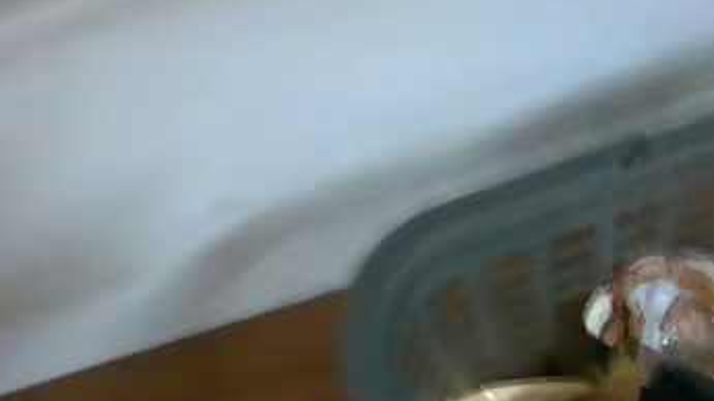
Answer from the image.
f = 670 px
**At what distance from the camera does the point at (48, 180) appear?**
It's 44.8 cm away.

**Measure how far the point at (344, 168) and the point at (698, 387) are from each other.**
Close to 42.2 cm.

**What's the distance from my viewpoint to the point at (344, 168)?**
Close to 50.5 cm.

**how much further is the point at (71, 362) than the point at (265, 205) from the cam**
Looks like 12.7 cm.

